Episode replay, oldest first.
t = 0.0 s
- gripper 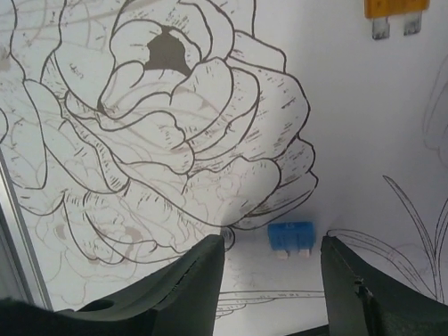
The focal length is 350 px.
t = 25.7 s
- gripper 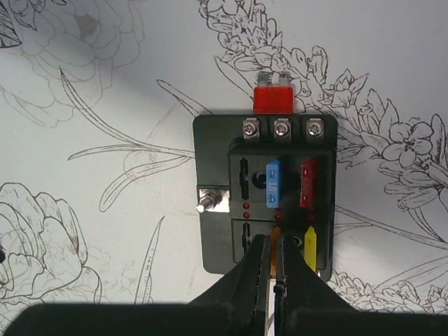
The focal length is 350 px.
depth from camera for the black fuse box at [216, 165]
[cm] 17.7
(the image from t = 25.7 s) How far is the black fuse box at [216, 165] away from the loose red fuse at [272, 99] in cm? 4.3
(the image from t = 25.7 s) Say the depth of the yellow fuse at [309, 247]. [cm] 16.0
